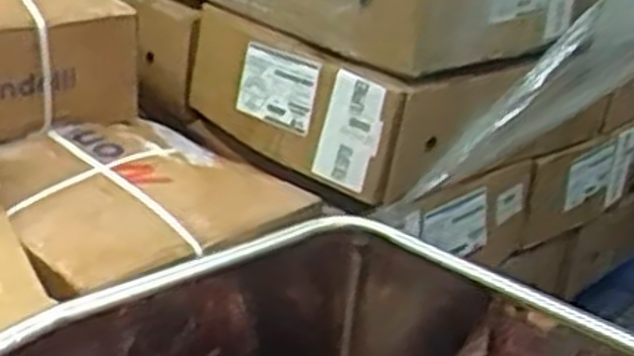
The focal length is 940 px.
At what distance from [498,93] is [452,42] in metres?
0.151

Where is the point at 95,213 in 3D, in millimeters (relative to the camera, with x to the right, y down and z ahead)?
(-277, 44, 1160)

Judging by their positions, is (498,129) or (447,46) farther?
(498,129)

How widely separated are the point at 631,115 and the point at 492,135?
0.483 meters

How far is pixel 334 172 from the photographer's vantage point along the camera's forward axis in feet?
4.264

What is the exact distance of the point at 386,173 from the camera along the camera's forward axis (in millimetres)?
1277

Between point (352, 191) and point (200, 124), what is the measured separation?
33.0 centimetres

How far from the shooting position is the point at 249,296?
111.7 centimetres

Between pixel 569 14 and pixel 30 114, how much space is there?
0.798m

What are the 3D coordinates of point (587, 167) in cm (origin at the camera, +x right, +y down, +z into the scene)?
(48.3, -1.9, 171.8)

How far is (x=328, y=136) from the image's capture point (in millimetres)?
1278

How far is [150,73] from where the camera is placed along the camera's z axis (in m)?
1.548

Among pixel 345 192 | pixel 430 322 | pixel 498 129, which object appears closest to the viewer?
pixel 430 322

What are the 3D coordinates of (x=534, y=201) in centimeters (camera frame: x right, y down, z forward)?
(38.0, 4.1, 167.5)

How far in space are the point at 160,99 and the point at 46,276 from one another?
556 millimetres

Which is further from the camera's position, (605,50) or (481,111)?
(605,50)

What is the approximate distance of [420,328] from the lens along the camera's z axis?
1.181 metres

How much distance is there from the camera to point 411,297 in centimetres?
115.7

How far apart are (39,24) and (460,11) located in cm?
55.5

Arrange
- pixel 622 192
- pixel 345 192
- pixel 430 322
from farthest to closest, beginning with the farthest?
pixel 622 192 > pixel 345 192 > pixel 430 322

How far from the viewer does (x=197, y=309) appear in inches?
44.26

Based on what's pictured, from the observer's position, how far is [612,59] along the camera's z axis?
5.165ft
